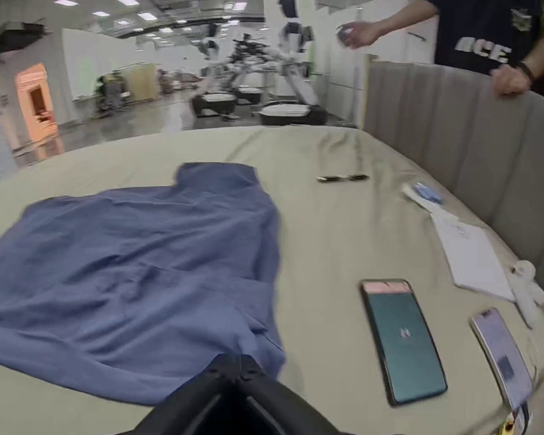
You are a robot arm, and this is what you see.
Operator: So how far away from us is the point at <290, 192> in this picture? Roughly is fine.
Robot: 0.51 m or so.
Operator: From where this photo was taken, how far away is the point at <316, 346>? Roughly is fine.
Robot: Around 0.23 m.
Operator: Depth to the point at <115, 161>, please. Roughly is fine.
Robot: Around 0.69 m.
Operator: Need the camera-distance difference: the point at <410, 158> minus the point at <401, 271>. Roughly is fine.
Robot: That's about 0.44 m.
Operator: depth check: the point at <252, 309> vs the point at <315, 271>, which is farther
Robot: The point at <315, 271> lies farther out.
